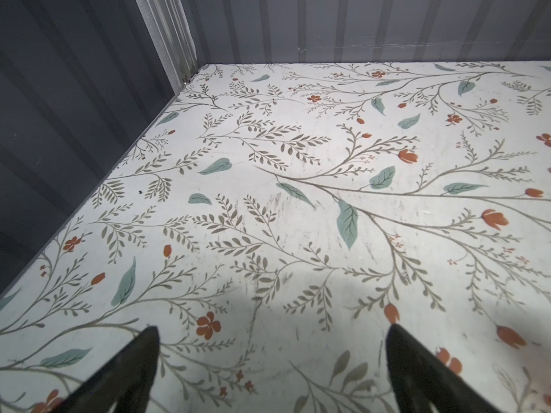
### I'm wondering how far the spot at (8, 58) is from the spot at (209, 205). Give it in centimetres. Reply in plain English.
The distance from the spot at (209, 205) to the spot at (8, 58) is 22cm.

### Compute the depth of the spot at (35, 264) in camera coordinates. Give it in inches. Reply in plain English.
Seen from the camera, the spot at (35, 264) lies at a depth of 7in.

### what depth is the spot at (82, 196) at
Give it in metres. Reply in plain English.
The distance from the camera to the spot at (82, 196) is 0.28m.

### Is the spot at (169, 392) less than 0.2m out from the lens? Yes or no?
yes

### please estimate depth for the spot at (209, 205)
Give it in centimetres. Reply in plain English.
Measured from the camera, the spot at (209, 205) is 19cm away.

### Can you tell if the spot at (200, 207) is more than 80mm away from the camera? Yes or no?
yes

